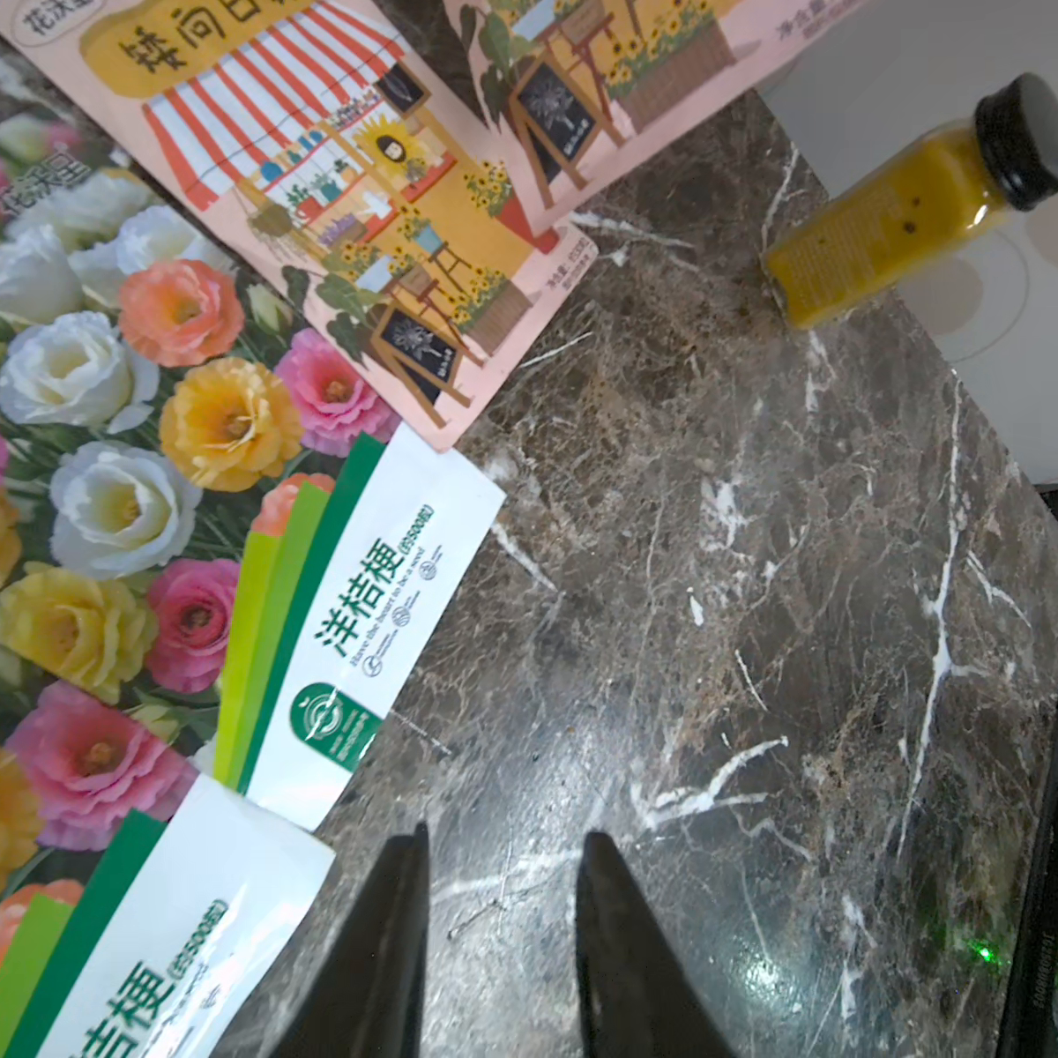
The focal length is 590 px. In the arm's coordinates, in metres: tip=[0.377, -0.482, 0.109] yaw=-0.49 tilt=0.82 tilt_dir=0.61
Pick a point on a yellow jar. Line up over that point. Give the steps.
Yellow jar: pixel (995, 163)
Where the gripper would land: (364, 783)
Offset right in the picture ≈ 0.195 m
Offset up in the picture ≈ 0.196 m
Picture right, in the arm's axes = (cos(yaw), sin(yaw)) = (cos(-0.49), sin(-0.49)) = (0.882, -0.471)
Picture up, in the arm's axes = (-sin(yaw), cos(yaw)) = (0.471, 0.882)
Move = offset right * picture right + offset up * picture up = 0.195 * (0.882, -0.471) + 0.196 * (0.471, 0.882) = (0.264, 0.081) m
Target = tip + move = (0.377, -0.482) + (0.264, 0.081) = (0.641, -0.401) m
Length of the move = sqrt(0.264^2 + 0.081^2) = 0.276 m
Lined up already (within 0.02 m)? 0.276 >= 0.02, so no
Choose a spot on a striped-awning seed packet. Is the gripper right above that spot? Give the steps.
Striped-awning seed packet: pixel (279, 108)
Where the gripper would land: (364, 783)
Offset right in the picture ≈ -0.041 m
Offset up in the picture ≈ 0.202 m
Picture right, in the arm's axes = (cos(yaw), sin(yaw)) = (cos(-0.49), sin(-0.49)) = (0.882, -0.471)
Picture up, in the arm's axes = (-sin(yaw), cos(yaw)) = (0.471, 0.882)
Move = offset right * picture right + offset up * picture up = -0.041 * (0.882, -0.471) + 0.202 * (0.471, 0.882) = (0.059, 0.197) m
Target = tip + move = (0.377, -0.482) + (0.059, 0.197) = (0.436, -0.285) m
Length of the move = sqrt(0.059^2 + 0.197^2) = 0.206 m
Lined up (within 0.02 m)? 0.206 >= 0.02, so no
